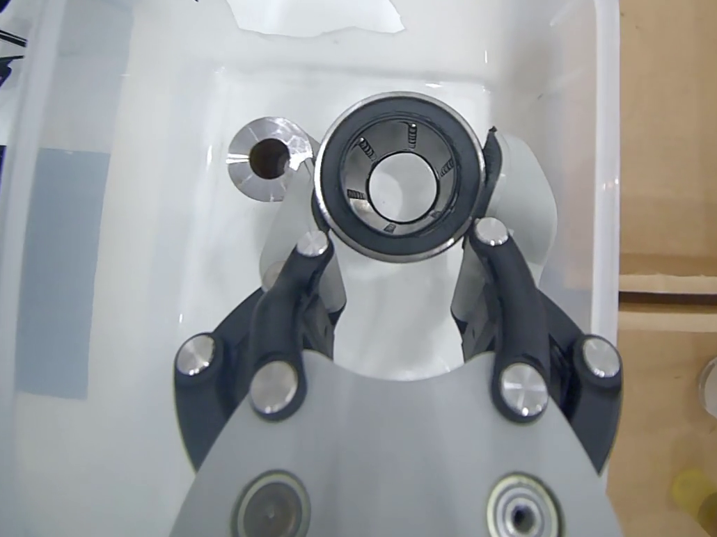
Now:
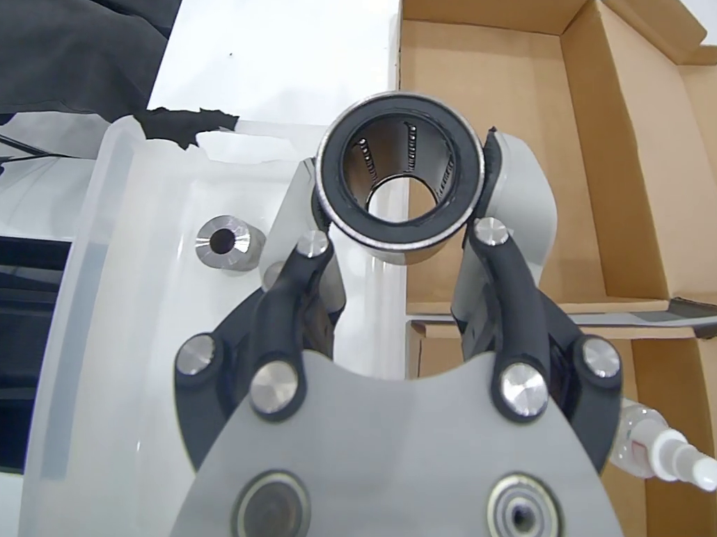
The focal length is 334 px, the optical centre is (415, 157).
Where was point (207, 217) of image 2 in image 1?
[242, 120]
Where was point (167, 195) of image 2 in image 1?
[183, 88]
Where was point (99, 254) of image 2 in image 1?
[64, 180]
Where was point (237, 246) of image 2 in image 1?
[296, 169]
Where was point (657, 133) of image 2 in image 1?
out of view
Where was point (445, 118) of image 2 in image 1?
moved
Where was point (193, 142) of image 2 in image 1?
out of view
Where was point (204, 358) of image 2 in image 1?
on the gripper
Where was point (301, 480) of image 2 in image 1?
on the gripper
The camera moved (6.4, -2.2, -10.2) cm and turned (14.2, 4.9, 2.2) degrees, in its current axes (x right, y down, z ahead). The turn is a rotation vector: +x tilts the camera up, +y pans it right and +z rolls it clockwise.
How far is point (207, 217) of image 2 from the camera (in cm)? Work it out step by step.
Match in image 1: (242, 120)
Lens distortion: small
With the camera's turn undone = (242, 120) rotated by (-14.2, -4.9, -2.2) degrees = (203, 211)
Shift in y = 211 - 217 = -6 px, too small to triangulate
Estimated depth ~ 29.0 cm
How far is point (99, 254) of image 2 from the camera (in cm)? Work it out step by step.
Match in image 1: (64, 180)
Lens distortion: too large to triangulate
Estimated depth ~ 19.4 cm
